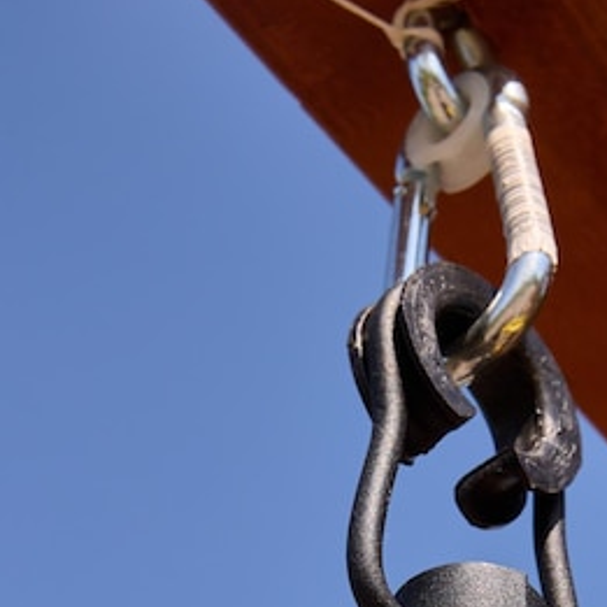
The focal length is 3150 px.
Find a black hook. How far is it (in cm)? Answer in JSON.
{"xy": [443, 410], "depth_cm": 45.5}
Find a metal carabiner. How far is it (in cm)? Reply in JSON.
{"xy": [463, 163], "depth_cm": 59.9}
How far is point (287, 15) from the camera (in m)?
0.686
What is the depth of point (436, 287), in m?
0.468
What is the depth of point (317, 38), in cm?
68.9
